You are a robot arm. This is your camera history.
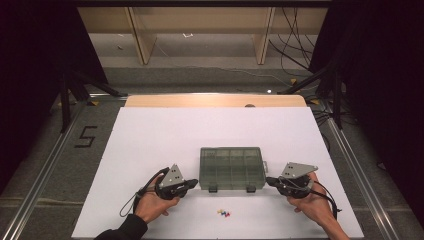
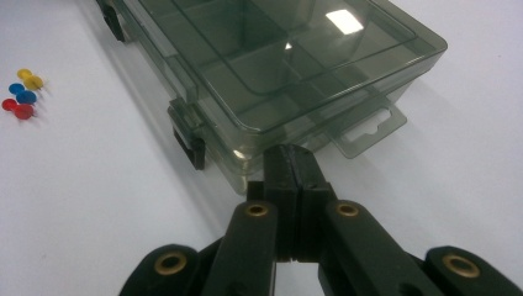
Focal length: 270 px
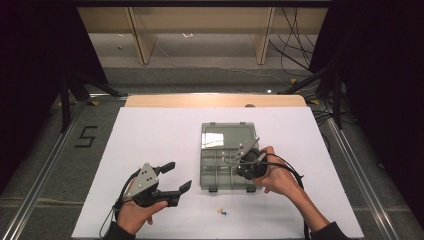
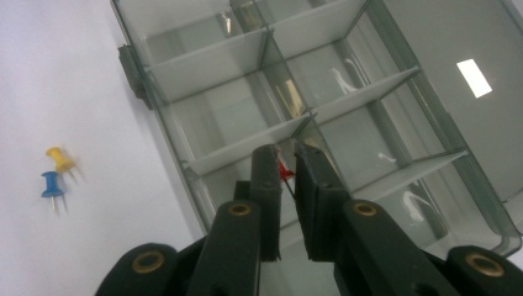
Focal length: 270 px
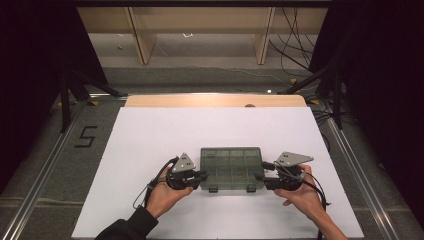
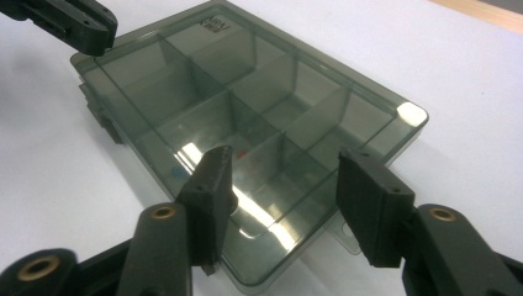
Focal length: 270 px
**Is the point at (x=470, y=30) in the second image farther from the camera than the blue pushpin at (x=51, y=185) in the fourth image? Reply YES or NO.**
YES

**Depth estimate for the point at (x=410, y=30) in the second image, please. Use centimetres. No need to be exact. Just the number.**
15

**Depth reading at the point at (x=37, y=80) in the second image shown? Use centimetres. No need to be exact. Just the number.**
16

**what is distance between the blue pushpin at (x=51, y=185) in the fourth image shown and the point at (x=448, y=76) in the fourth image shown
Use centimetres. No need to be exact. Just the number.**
26

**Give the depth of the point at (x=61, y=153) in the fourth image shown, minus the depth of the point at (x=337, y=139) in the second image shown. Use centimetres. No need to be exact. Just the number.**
3

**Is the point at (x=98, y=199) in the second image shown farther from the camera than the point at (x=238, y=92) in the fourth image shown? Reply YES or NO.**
NO

